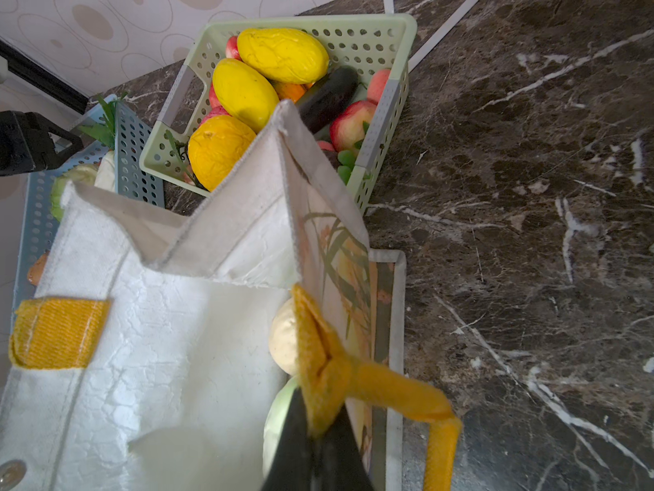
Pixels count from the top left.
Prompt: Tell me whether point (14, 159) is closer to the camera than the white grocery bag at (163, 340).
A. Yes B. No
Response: B.

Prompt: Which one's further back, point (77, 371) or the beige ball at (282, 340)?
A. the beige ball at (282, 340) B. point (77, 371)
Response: A.

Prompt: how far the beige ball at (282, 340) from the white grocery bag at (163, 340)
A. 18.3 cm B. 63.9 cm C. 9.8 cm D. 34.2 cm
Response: C.

